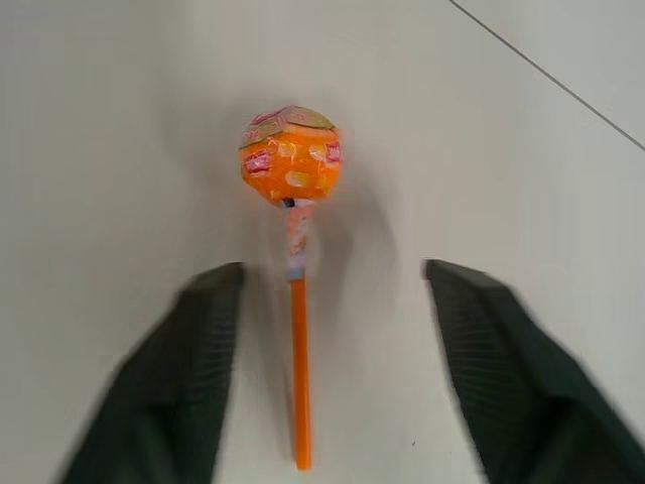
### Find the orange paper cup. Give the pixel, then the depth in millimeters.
not found

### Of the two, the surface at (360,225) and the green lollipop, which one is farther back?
not in view

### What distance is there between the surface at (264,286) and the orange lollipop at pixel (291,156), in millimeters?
34

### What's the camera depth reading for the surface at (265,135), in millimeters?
95

